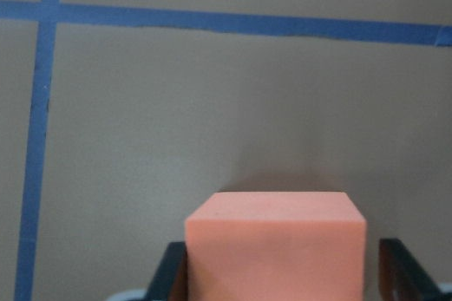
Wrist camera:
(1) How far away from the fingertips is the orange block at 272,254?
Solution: 2.1cm
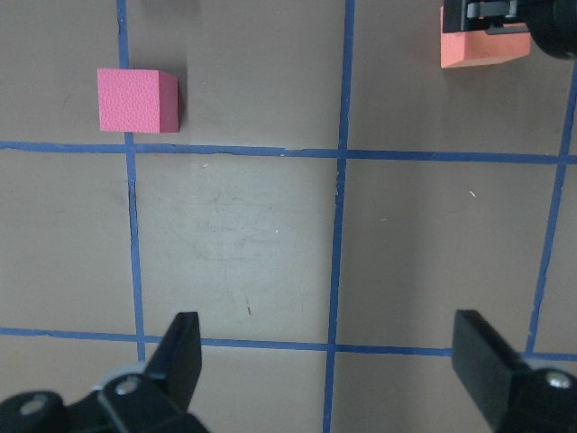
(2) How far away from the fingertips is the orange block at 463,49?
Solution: 32.8cm
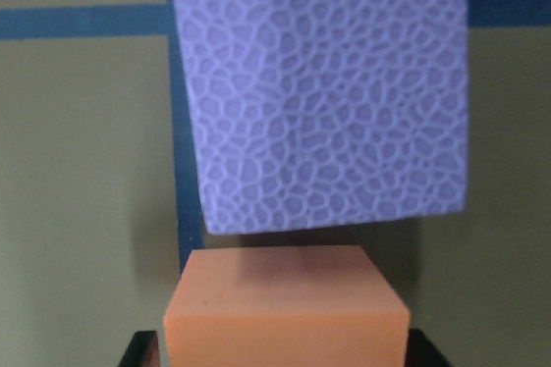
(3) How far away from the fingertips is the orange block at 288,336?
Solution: 4.8cm
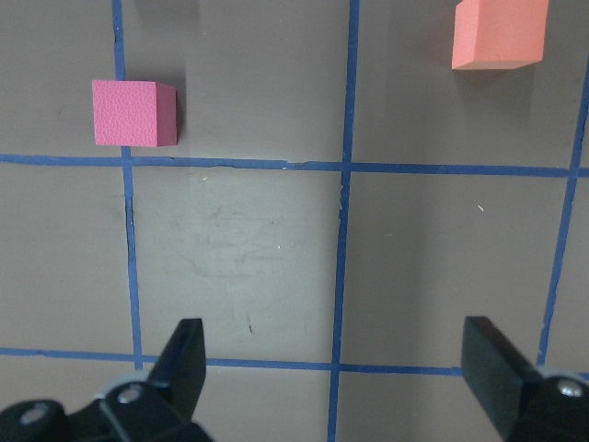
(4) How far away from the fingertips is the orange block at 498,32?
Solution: 33.3cm
